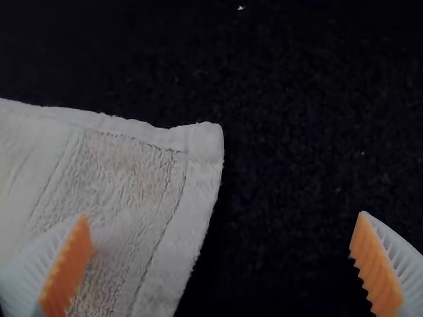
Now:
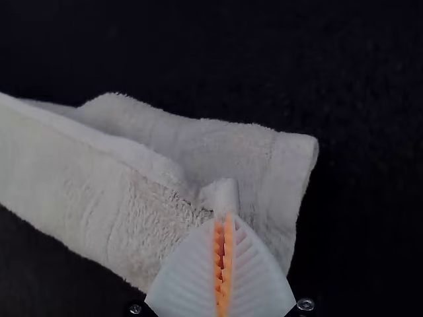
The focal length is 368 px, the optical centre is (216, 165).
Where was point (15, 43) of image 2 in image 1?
out of view
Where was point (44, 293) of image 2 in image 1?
out of view
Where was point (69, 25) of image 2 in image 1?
out of view
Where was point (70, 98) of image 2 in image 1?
out of view
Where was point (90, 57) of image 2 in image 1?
out of view
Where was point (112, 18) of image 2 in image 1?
out of view
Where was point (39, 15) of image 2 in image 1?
out of view
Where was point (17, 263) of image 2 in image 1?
out of view
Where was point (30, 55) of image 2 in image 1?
out of view
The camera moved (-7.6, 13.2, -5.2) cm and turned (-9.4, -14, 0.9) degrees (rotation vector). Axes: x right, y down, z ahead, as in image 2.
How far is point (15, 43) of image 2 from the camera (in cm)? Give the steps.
In image 1: out of view, so can't triangulate
Depth by eye ≈ 35.9 cm
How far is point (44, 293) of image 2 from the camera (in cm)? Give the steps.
In image 1: out of view, so can't triangulate
Depth by eye ≈ 25.7 cm
